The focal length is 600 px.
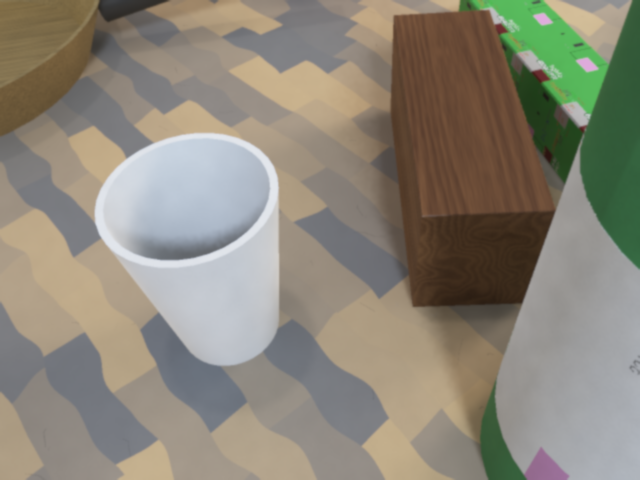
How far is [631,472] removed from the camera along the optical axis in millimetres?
154

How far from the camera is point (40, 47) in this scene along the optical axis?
0.46 meters

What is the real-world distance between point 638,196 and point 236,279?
14.6cm

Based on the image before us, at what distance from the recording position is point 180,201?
0.868 feet

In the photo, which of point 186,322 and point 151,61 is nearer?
point 186,322

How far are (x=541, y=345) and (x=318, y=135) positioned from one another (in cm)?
24.3

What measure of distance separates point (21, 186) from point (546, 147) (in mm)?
314

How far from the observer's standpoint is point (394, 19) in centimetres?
33.4

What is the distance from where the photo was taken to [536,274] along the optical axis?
170mm

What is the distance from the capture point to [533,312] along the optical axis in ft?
0.55

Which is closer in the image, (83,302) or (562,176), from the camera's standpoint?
(83,302)

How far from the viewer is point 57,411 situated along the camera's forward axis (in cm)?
27.2

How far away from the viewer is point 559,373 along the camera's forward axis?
0.16 meters

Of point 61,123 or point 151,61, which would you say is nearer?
point 61,123

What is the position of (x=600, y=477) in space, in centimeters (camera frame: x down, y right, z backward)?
(6.5, 7.7, -16.5)

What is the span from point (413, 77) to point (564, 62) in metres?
0.11

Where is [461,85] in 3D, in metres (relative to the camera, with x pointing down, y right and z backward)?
(-0.075, 0.069, -0.293)
